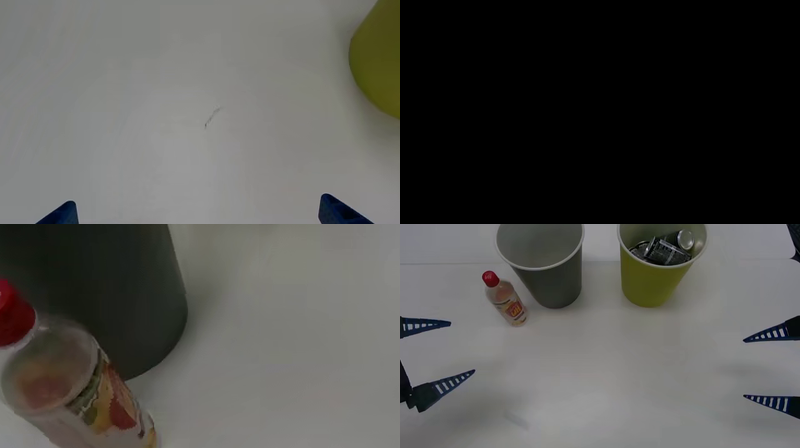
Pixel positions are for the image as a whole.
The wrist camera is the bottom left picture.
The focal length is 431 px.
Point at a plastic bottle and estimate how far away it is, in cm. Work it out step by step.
Location: (69, 397)
Edges: (28, 420), (93, 337)
Apparent size = √((93 − 28)² + (420 − 337)²) = 105 px
Actual size ≈ 6.5 cm
Distance from the camera = focal length × actual size / apparent size = 431 × 6.5 / 105 = 26.7 cm
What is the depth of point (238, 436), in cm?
38.7
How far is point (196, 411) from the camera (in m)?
0.406
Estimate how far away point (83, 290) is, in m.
0.312
